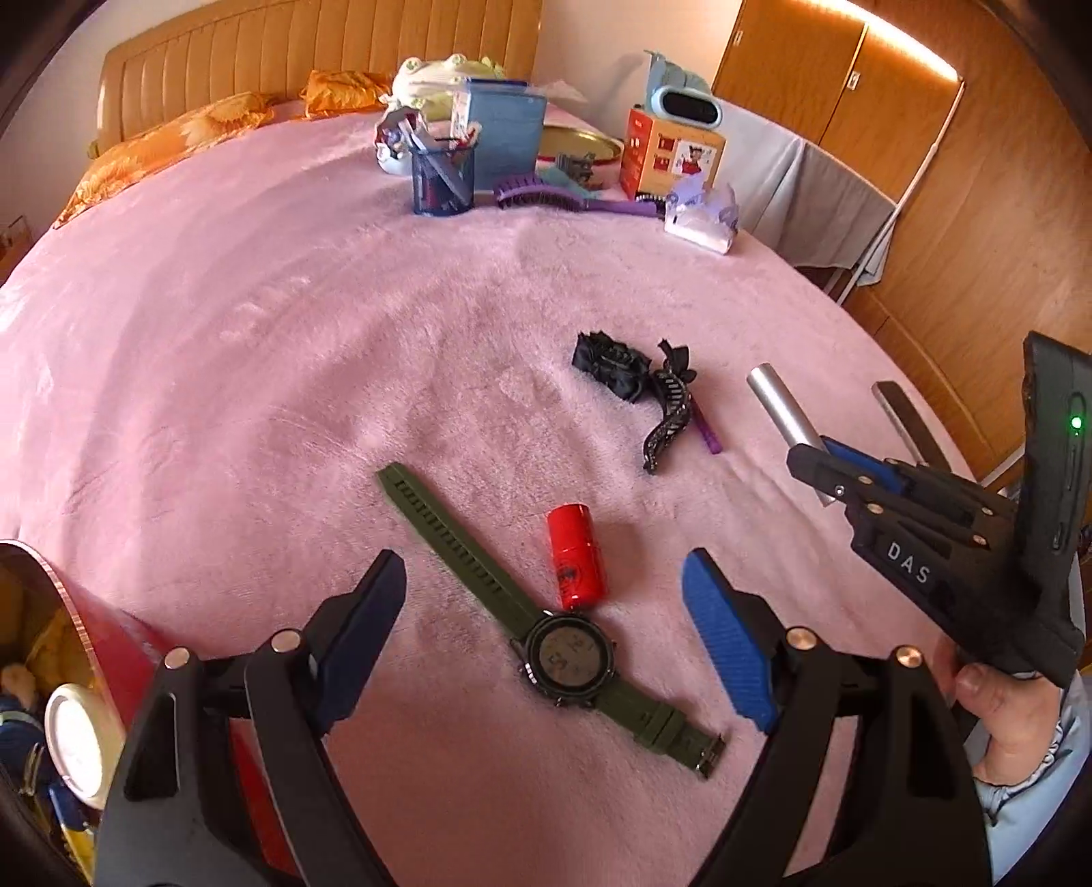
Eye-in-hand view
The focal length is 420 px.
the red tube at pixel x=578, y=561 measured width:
0.023 m
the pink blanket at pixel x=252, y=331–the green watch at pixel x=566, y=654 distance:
0.322 m
